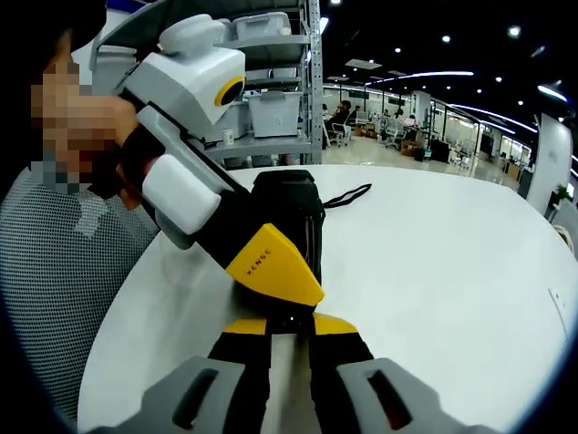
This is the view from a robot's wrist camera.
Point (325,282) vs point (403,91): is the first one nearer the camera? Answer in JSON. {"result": true}
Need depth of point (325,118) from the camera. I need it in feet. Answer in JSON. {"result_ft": 13.4}
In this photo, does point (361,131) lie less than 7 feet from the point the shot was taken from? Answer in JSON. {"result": false}
